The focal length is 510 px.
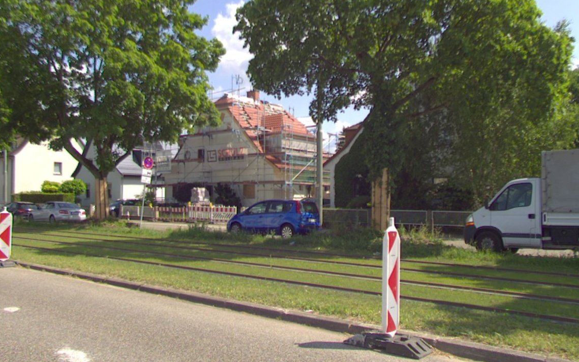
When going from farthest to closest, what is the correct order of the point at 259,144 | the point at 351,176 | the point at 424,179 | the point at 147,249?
the point at 259,144 > the point at 351,176 > the point at 424,179 > the point at 147,249

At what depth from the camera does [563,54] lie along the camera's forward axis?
45.4 ft

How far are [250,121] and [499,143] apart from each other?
21.8 metres

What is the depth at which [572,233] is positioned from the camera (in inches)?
519

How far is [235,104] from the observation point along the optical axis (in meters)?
42.0

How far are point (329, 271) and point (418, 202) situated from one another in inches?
590

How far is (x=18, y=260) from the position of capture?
38.8 ft

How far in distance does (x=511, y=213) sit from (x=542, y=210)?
76cm

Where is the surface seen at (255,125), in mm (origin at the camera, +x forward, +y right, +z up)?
(41400, -2775, 4441)

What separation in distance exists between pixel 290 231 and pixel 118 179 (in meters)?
34.9

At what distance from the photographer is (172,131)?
1163 inches

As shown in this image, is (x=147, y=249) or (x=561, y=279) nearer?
(x=561, y=279)

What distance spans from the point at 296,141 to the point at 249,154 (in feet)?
12.8

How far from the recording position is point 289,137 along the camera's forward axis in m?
39.3

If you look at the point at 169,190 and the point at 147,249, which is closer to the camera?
the point at 147,249

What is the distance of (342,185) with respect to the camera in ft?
109

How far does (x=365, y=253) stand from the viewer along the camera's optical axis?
47.2 ft

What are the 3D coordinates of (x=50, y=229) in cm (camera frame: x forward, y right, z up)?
(2596, -1247, -248)

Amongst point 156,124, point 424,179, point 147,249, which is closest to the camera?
point 147,249

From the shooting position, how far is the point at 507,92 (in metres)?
14.3

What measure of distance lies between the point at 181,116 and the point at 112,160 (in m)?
5.91

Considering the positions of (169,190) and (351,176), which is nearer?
(351,176)

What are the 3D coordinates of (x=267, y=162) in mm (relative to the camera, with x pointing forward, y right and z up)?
(37620, -1652, 1321)
